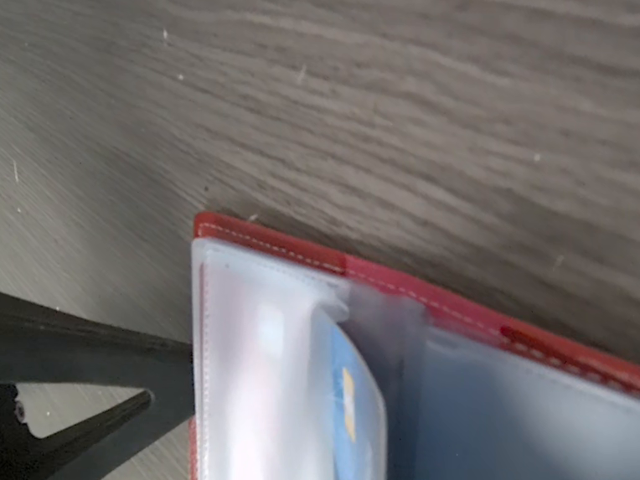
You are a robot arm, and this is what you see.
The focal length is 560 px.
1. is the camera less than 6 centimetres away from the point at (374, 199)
nope
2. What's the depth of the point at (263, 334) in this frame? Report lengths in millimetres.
136 millimetres
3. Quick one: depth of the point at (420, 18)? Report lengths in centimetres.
9.9 centimetres
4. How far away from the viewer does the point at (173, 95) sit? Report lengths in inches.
6.6 inches
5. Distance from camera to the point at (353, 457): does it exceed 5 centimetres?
yep
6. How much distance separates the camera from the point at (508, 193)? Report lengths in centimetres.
8.9 centimetres
